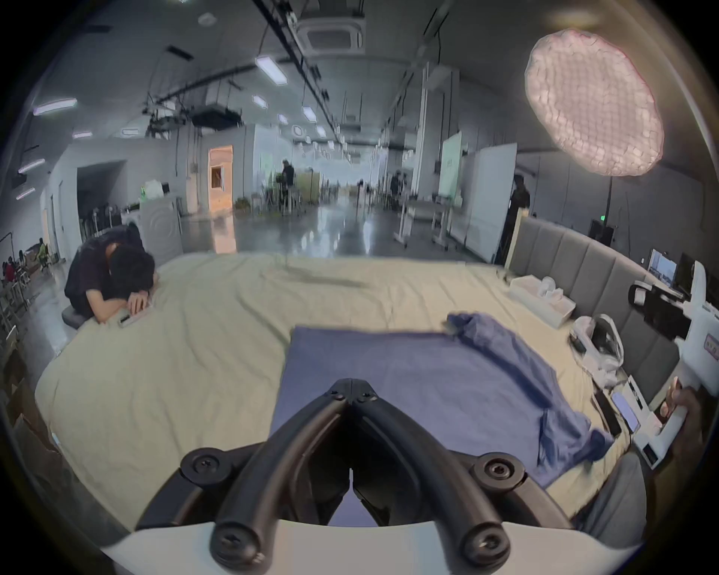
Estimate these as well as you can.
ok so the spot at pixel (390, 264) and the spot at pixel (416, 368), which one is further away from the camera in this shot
spot at pixel (390, 264)
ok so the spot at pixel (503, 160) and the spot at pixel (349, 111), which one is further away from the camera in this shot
spot at pixel (349, 111)
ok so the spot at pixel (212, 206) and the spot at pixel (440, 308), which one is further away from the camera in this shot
spot at pixel (212, 206)
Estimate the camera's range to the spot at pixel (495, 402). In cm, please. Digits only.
33.7
